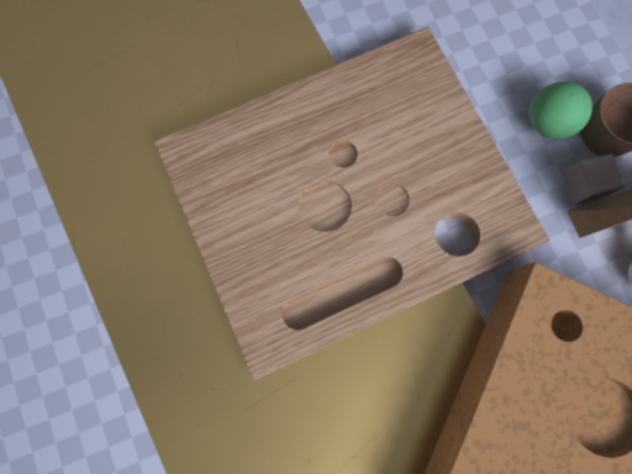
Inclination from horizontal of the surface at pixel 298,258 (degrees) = 0
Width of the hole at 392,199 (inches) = 1
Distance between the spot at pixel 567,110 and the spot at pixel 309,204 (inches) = 7
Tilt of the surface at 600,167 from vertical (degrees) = 90
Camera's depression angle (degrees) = 79
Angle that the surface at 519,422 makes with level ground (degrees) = 0
